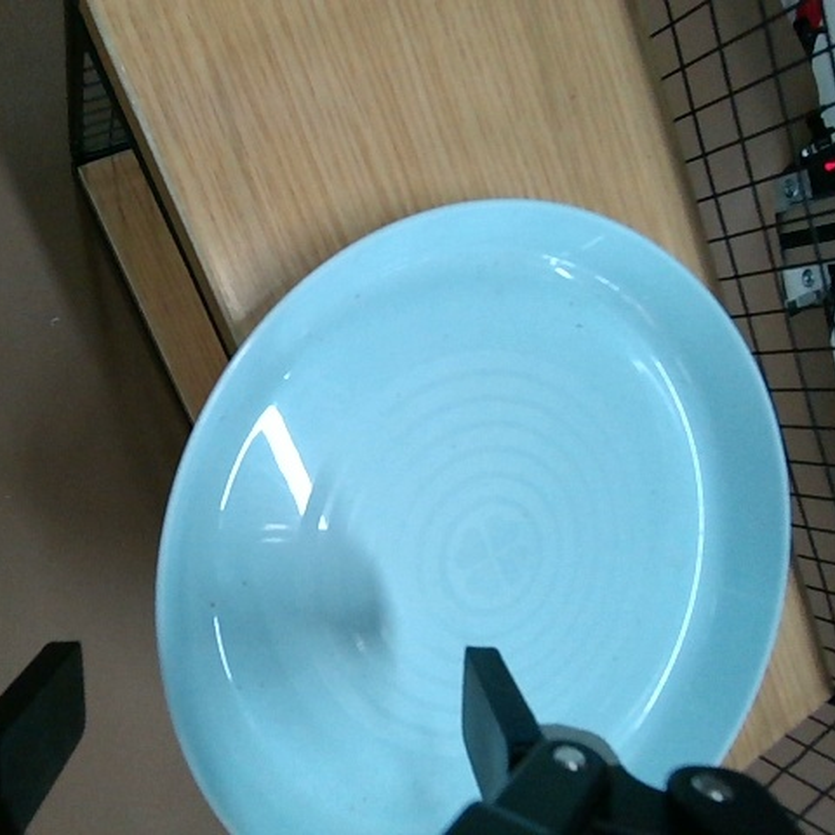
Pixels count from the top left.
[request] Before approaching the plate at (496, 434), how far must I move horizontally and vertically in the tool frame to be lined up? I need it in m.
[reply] Go 0.058 m right and 0.053 m up.
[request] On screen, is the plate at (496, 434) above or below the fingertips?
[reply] In the frame, the plate at (496, 434) is above the fingertips.
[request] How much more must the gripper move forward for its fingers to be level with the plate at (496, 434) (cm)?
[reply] About 2.5 cm, forward only.
